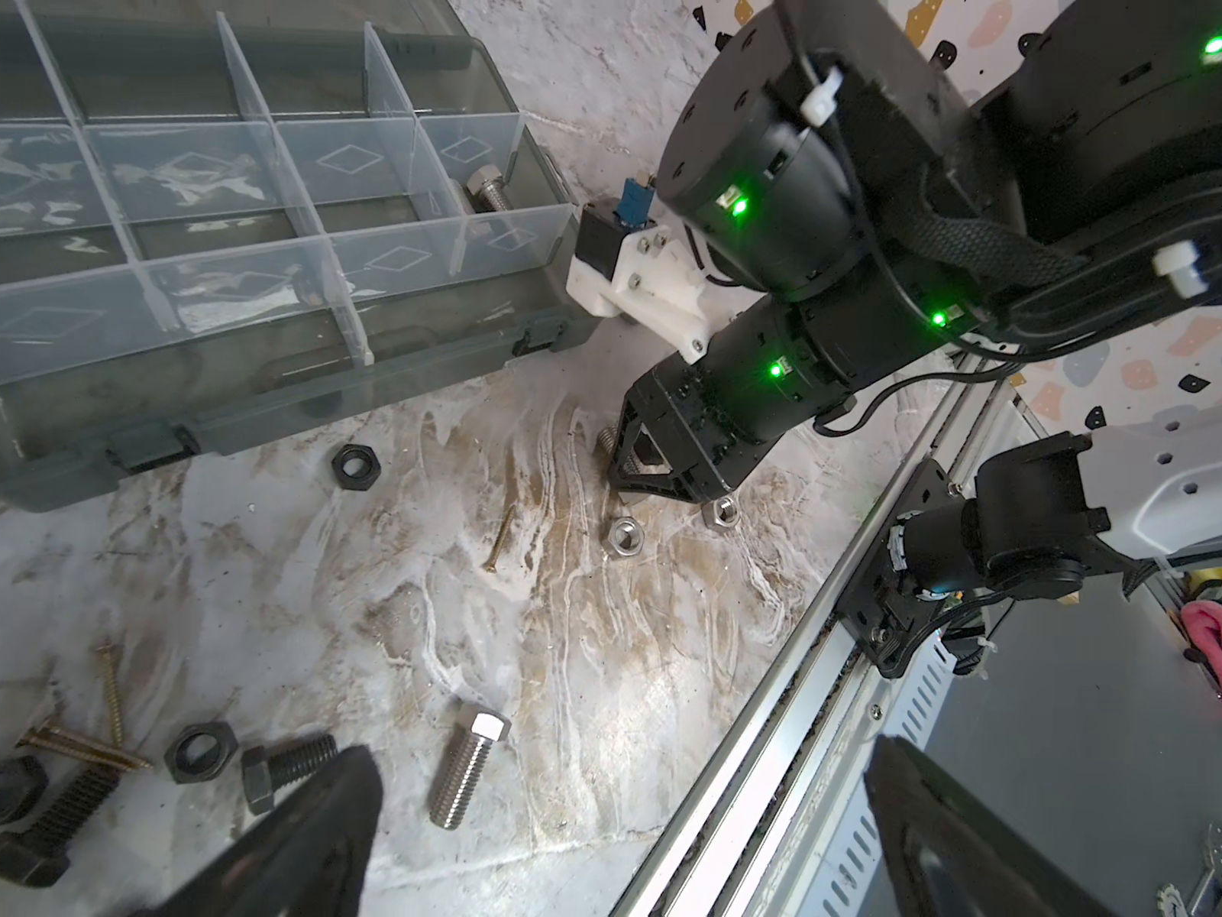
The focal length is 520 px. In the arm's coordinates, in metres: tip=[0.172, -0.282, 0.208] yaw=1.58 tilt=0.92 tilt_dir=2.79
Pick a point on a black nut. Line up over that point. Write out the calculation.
Black nut: at (195, 762)
Spot straight below the gripper: (454, 733)
Error right in the image ≈ -0.104 m
Error up in the image ≈ -0.007 m
Image right, in the arm's axes = (cos(yaw), sin(yaw)) = (cos(1.58), sin(1.58)) = (-0.009, 1.000)
Image up, in the arm's axes = (-sin(yaw), cos(yaw)) = (-1.000, -0.009)
Move = error right · image right + error up · image up = -0.104 · (-0.009, 1.000) + (-0.007) · (-1.000, -0.009) = (0.008, -0.104) m
Target = tip + move = (0.172, -0.282) + (0.008, -0.104) = (0.180, -0.386) m
Length of the move = √(0.008² + (-0.104)²) = 0.104 m
Already lined up (within 0.02 m)? 0.104 ≥ 0.02, so no
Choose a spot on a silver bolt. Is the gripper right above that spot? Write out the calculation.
Silver bolt: at (480, 724)
Spot straight below the gripper: (454, 733)
Error right in the image ≈ 0.008 m
Error up in the image ≈ 0.004 m
Image right, in the arm's axes = (cos(yaw), sin(yaw)) = (cos(1.58), sin(1.58)) = (-0.009, 1.000)
Image up, in the arm's axes = (-sin(yaw), cos(yaw)) = (-1.000, -0.009)
Move = error right · image right + error up · image up = 0.008 · (-0.009, 1.000) + 0.004 · (-1.000, -0.009) = (-0.004, 0.008) m
Target = tip + move = (0.172, -0.282) + (-0.004, 0.008) = (0.168, -0.274) m
Length of the move = √((-0.004)² + 0.008²) = 0.009 m
Lined up (within 0.02 m)? 0.009 < 0.02, so yes
